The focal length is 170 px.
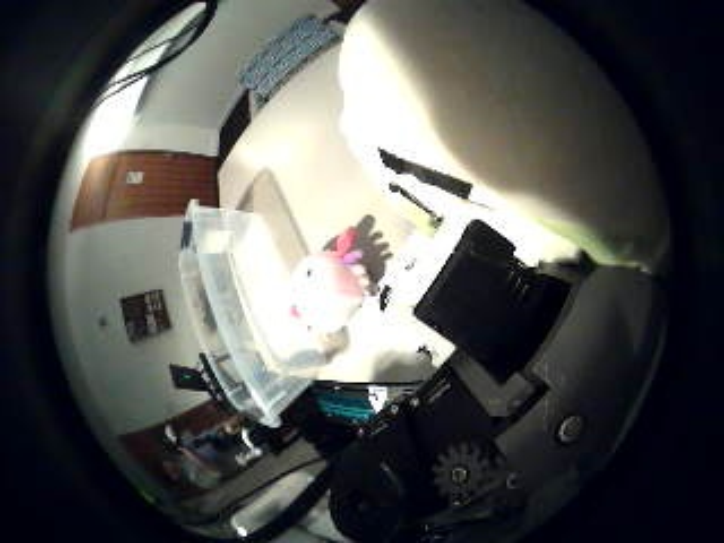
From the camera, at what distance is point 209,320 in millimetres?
376

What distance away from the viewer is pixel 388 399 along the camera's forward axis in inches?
12.89

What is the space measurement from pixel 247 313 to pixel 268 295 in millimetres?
59

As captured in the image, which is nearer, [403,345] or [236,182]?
[403,345]

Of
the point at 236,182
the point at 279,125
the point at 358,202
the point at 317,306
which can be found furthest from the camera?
the point at 236,182

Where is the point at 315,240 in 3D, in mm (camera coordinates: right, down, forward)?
(-83, -51, 322)

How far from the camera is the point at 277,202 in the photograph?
1.195ft

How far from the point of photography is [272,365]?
235 mm

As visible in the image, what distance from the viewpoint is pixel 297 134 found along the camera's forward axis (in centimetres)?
31.5

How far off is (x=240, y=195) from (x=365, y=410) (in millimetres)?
734

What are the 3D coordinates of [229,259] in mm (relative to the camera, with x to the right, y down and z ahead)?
(-232, -15, 261)

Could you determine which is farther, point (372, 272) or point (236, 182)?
point (236, 182)

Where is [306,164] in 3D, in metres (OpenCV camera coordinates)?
(-0.108, -0.214, 0.311)

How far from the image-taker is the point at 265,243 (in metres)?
0.36

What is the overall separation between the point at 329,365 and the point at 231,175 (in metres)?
0.69

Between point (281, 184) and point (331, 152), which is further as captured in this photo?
point (281, 184)

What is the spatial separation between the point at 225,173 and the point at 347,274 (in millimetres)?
711

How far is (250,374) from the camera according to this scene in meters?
0.20

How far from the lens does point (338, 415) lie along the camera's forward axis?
438 mm

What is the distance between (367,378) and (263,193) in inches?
19.76

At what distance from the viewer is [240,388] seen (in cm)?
34.7

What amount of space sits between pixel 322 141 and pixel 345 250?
0.24 meters

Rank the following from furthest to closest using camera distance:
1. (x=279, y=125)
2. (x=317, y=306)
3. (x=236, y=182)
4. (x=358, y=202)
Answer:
(x=236, y=182), (x=279, y=125), (x=358, y=202), (x=317, y=306)
